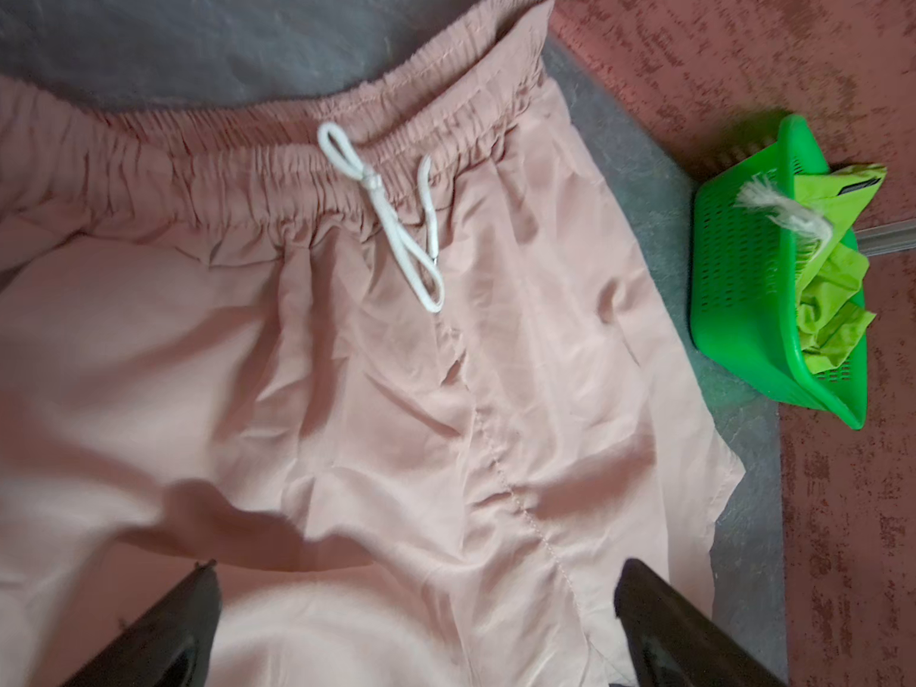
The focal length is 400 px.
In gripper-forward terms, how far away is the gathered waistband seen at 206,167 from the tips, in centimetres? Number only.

12.7

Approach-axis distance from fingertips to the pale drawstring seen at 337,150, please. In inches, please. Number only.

6.3

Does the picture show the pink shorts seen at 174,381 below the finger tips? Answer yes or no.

no

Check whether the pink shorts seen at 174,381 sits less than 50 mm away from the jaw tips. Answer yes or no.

no

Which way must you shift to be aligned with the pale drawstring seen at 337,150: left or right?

left

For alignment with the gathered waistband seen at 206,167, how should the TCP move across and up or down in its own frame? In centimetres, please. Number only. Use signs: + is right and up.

[-8.8, 7.8]

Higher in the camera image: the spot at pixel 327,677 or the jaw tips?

the jaw tips

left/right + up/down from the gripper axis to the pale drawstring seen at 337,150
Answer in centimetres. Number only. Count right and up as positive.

[-3.7, 8.3]

